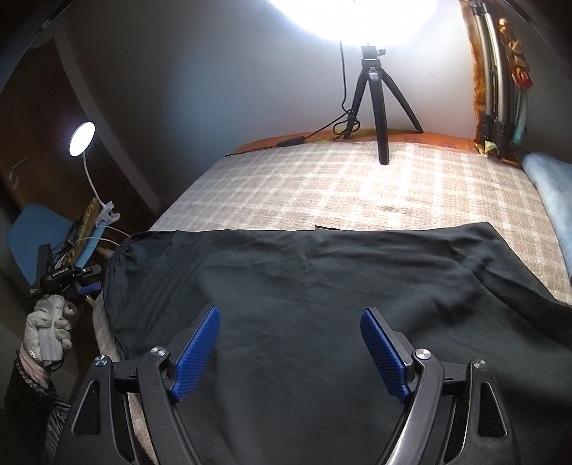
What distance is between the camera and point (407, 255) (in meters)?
0.160

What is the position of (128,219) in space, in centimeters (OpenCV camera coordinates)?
(-102.1, -18.2, 115.2)

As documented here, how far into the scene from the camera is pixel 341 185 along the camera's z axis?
28.5 centimetres

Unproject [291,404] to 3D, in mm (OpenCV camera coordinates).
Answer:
(3, 111, 129)

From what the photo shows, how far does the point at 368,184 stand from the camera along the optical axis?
0.269 m

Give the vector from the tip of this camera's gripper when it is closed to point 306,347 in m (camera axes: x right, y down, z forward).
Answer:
(0.013, 0.039, 0.026)

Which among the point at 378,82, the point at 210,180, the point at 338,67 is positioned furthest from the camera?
the point at 210,180

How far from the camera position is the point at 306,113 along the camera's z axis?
1.470ft

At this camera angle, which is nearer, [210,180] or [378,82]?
[378,82]

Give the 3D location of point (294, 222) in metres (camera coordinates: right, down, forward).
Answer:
(0.008, -0.031, 0.266)

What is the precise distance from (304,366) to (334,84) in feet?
1.566

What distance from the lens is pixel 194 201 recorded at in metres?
0.439

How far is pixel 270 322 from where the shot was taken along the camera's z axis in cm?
18.2

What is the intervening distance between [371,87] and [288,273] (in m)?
0.303

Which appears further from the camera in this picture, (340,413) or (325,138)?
(325,138)

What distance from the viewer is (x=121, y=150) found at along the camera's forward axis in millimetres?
1067

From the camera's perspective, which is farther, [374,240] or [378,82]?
[378,82]

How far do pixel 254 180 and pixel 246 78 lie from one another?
0.309 m

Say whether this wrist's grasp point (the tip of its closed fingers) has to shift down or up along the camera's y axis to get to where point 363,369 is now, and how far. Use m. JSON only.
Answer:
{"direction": "down", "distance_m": 0.046}

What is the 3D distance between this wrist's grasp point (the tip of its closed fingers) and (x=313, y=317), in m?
0.049

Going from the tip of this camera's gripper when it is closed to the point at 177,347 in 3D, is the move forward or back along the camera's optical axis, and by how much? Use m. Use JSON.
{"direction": "back", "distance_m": 0.055}

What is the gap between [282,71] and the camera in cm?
37.9

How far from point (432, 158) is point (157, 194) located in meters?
1.615

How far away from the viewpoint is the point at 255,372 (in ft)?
0.513

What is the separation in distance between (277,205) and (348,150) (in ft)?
0.554

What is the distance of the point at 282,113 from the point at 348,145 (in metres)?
0.225

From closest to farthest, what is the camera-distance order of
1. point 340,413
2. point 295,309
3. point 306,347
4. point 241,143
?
1. point 340,413
2. point 306,347
3. point 295,309
4. point 241,143
